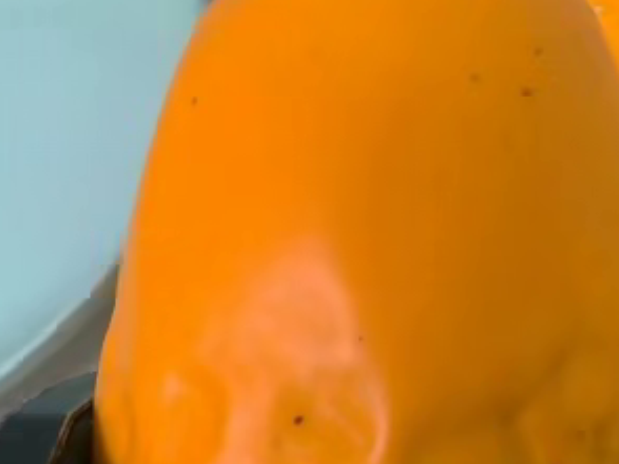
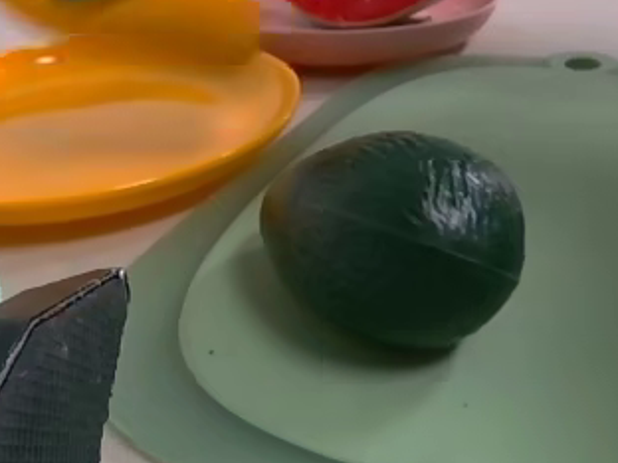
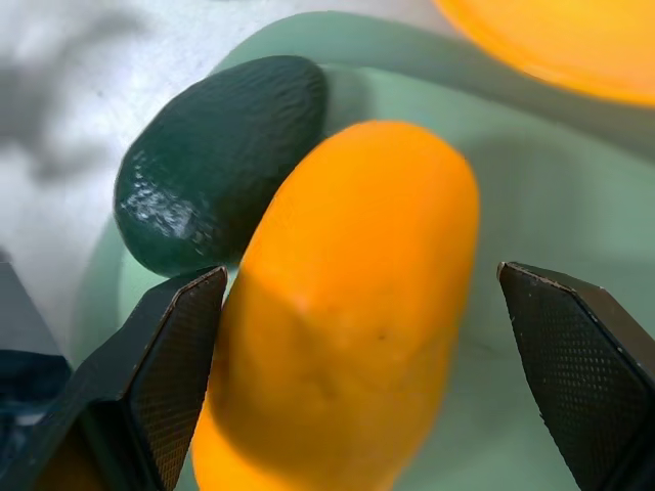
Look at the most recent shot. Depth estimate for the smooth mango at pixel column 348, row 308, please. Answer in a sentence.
I'd say 7.5 centimeters.
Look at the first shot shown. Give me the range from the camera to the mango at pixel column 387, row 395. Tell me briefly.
Estimated at 6.0 centimeters.
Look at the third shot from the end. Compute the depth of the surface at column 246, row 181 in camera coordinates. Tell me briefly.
About 6.8 centimeters.
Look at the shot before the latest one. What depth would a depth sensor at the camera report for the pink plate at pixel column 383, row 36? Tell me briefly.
41.5 centimeters or so.
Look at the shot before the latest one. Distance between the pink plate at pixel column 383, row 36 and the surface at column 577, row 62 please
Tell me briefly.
Best guess: 11.4 centimeters.
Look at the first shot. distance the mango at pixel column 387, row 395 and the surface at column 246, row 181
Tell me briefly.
About 2.1 centimeters, straight-line.
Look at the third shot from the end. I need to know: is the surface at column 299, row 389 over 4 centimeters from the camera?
yes
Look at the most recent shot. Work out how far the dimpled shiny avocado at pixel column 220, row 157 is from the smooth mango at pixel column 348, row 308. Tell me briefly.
Roughly 6.3 centimeters in a straight line.
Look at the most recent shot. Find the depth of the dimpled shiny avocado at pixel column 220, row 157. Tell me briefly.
Maybe 11.4 centimeters.
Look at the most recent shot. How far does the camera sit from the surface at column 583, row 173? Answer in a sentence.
I'd estimate 11.8 centimeters.
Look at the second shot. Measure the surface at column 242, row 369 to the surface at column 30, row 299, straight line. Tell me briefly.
Estimated: 13.0 centimeters.
